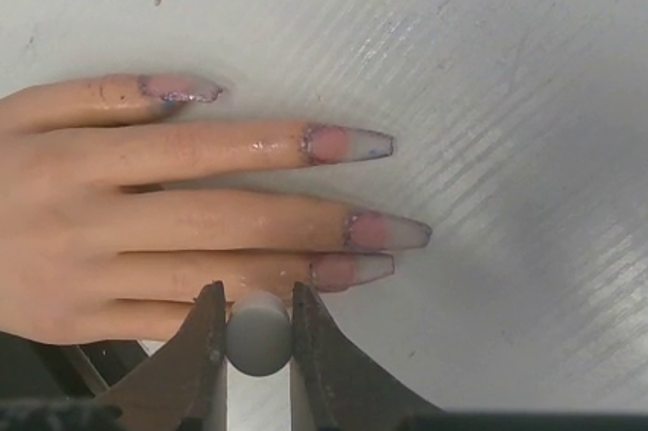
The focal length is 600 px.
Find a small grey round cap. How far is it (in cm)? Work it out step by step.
Pixel: (258, 328)
Endpoints: (258, 293), (258, 375)
Size in pixels = 375 − 293 = 82 px
Real size ≈ 1.8 cm
Distance from the camera = focal length × real size ÷ size in pixels = 600 × 1.8 ÷ 82 = 13.2 cm
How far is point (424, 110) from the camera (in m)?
0.166
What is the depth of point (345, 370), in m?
0.092
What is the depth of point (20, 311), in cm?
19.0
